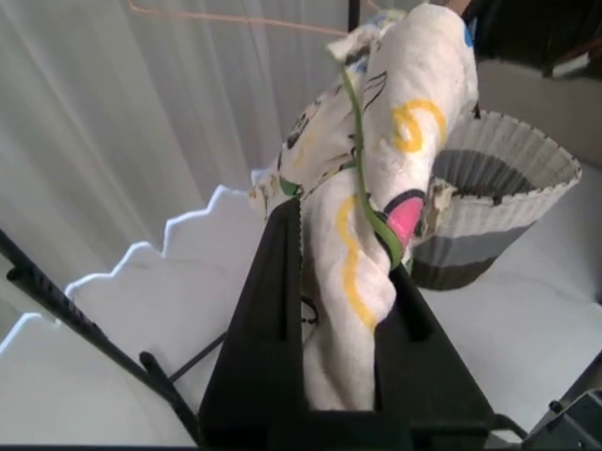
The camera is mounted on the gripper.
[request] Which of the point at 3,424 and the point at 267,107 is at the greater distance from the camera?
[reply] The point at 267,107, it's more distant.
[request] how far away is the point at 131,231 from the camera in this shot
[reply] It's 1414 mm away.
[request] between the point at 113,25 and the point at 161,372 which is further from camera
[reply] The point at 161,372 is farther.
